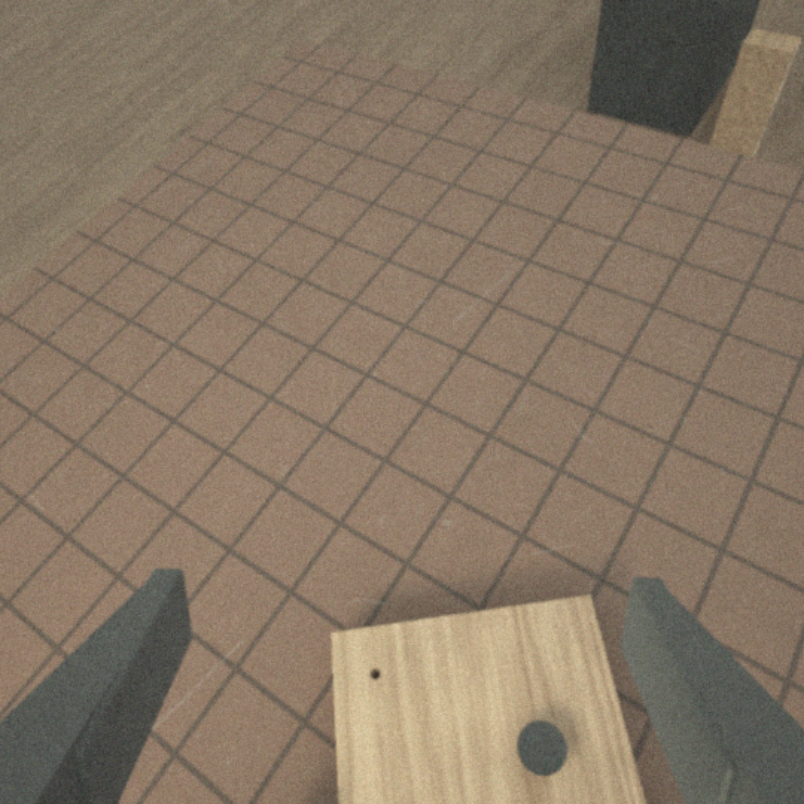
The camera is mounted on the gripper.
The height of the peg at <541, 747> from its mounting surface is 0.6 cm.
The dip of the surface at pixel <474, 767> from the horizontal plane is 0 deg.
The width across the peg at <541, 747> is 2.3 cm.
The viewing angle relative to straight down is 33 deg.
